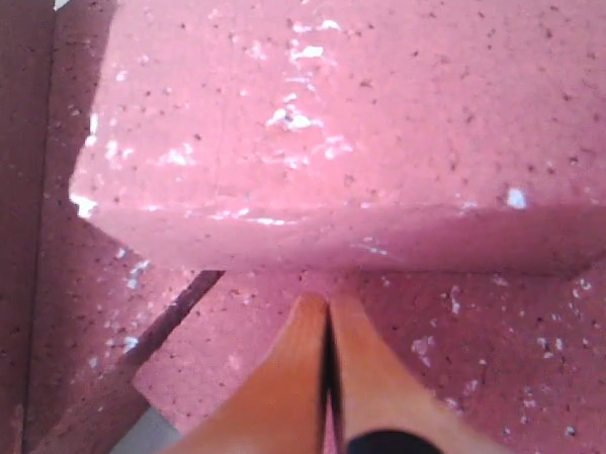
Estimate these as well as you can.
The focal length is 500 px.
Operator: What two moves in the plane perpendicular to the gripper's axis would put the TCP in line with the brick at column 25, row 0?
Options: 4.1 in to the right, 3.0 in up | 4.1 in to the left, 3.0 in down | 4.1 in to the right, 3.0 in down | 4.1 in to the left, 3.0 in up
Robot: 4.1 in to the left, 3.0 in up
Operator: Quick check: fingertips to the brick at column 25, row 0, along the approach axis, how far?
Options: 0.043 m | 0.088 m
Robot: 0.088 m
